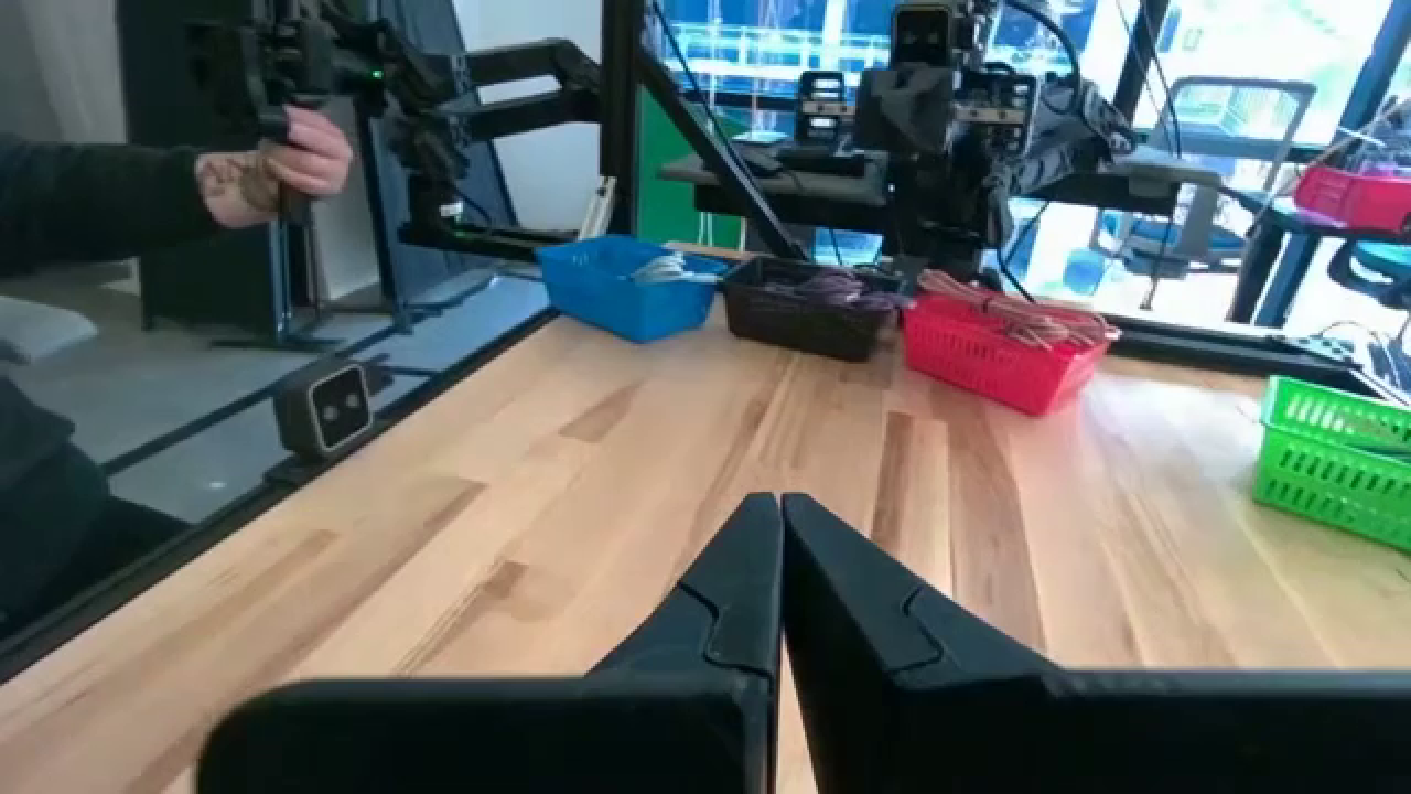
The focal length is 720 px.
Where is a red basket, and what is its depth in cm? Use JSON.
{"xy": [1363, 201], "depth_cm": 187.8}
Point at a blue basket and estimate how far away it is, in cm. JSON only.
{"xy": [633, 309], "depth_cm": 62.4}
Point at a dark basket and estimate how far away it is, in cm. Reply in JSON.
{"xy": [785, 320], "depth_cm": 63.8}
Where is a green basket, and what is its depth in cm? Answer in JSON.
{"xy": [1330, 477], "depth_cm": 43.5}
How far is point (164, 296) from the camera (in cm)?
252.2
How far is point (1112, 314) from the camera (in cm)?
76.1
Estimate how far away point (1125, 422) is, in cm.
56.8
